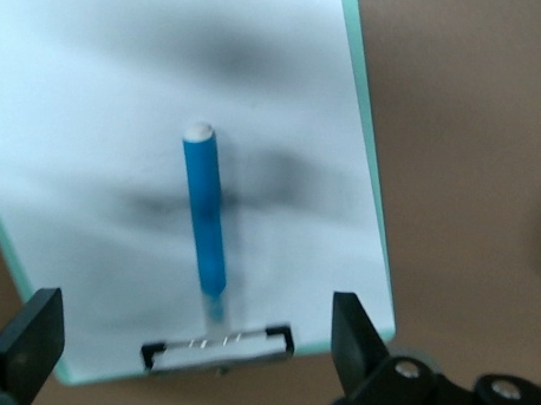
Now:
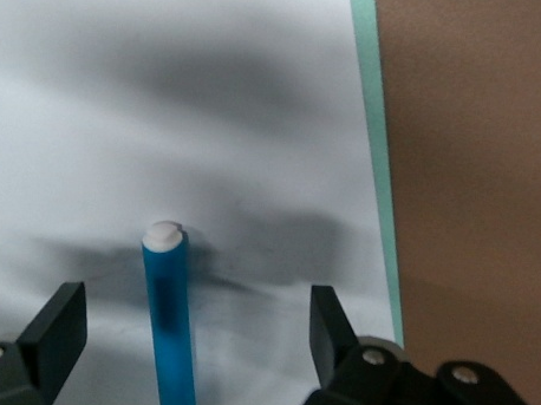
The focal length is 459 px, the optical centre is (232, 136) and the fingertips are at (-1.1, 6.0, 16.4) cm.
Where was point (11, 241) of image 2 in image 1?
[73, 163]
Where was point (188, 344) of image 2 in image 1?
[220, 231]
